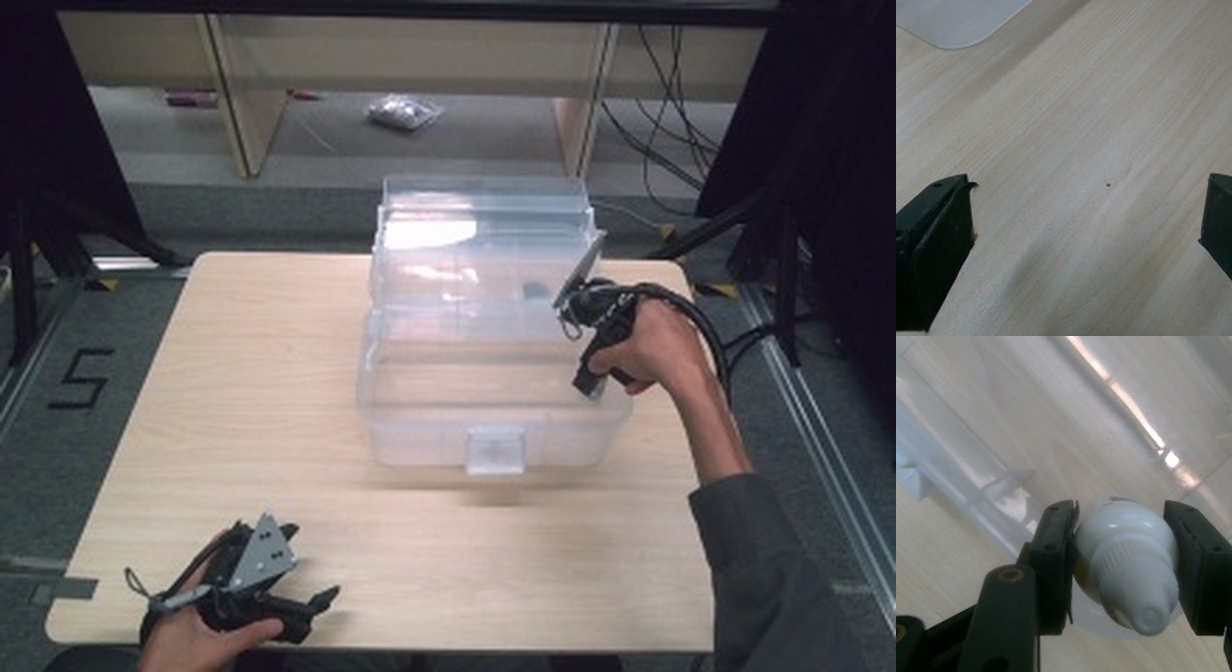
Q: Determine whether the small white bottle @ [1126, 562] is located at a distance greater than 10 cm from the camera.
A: No
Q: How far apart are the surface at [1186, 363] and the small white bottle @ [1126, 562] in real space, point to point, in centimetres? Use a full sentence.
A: The straight-line distance between the surface at [1186, 363] and the small white bottle @ [1126, 562] is 19.6 cm.
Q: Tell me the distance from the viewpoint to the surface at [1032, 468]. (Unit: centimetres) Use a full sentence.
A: From where the picture was taken, the surface at [1032, 468] is about 23.0 cm away.
